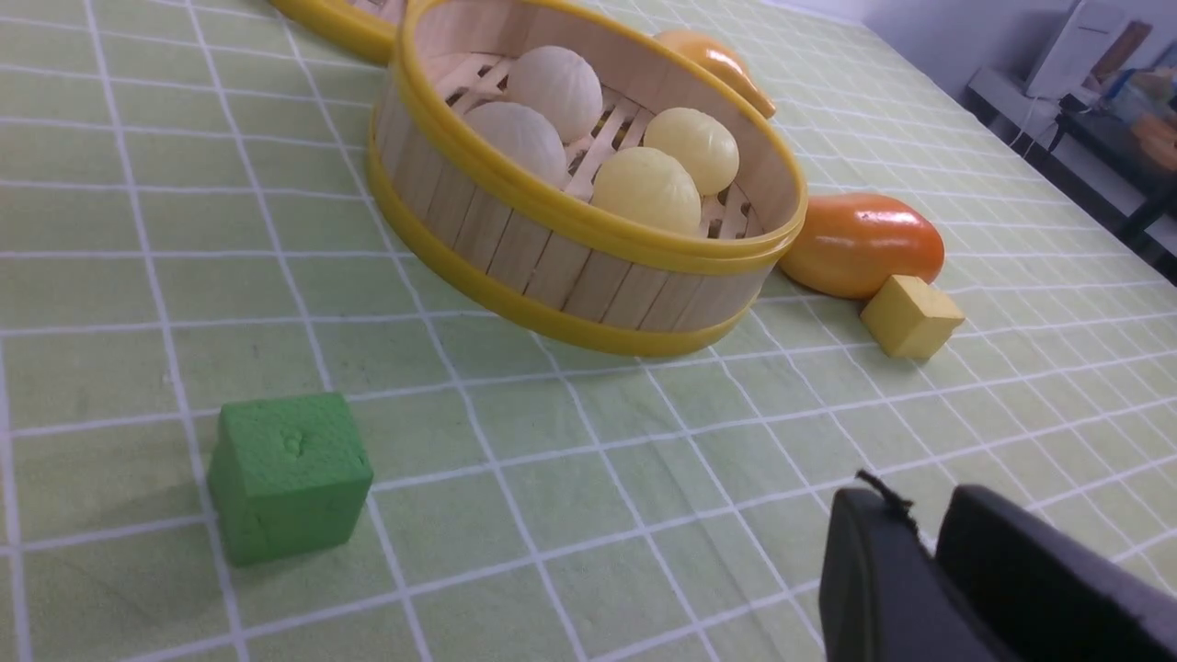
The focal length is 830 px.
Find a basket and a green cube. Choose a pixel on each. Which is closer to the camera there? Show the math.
Basket: pixel (622, 288), depth: about 35.0 cm
Green cube: pixel (291, 470), depth: about 23.0 cm
Compare the depths: 23.0 < 35.0
Closer: green cube
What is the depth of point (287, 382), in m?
0.292
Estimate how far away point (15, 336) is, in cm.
26.2
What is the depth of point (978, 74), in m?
1.195
